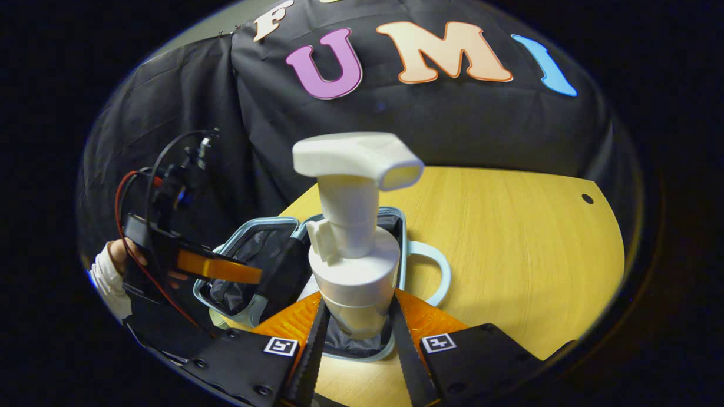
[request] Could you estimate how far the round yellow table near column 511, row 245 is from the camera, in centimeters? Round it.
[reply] 29 cm
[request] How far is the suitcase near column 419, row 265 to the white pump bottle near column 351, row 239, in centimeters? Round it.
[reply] 29 cm
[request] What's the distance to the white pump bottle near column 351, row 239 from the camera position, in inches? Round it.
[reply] 3 in
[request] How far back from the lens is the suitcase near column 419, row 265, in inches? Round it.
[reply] 13 in
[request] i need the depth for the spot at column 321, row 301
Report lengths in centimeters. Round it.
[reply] 12 cm
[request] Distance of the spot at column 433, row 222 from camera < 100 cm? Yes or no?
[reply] Yes
